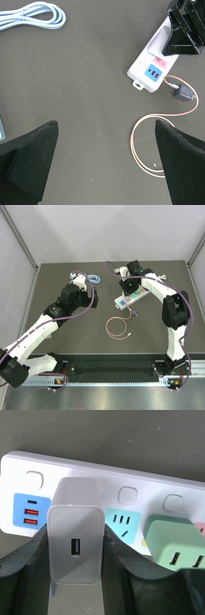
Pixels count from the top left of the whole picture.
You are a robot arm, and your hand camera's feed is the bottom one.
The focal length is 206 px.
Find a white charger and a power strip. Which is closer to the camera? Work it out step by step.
White charger: at (74, 524), depth ≈ 11.2 cm
Power strip: at (97, 474), depth ≈ 17.6 cm
Compare the depths: 11.2 < 17.6
Answer: white charger
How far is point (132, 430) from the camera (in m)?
0.188
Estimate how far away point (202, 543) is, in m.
0.151
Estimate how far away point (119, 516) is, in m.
0.189
